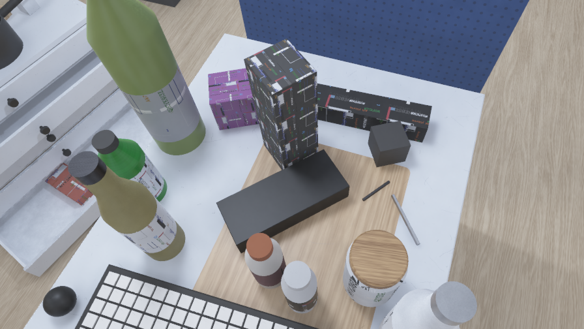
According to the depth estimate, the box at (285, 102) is 0.47 meters from the camera.
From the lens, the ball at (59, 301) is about 0.51 meters away.
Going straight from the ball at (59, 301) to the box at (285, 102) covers 0.40 meters.
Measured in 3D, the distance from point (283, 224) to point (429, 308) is 0.27 meters.
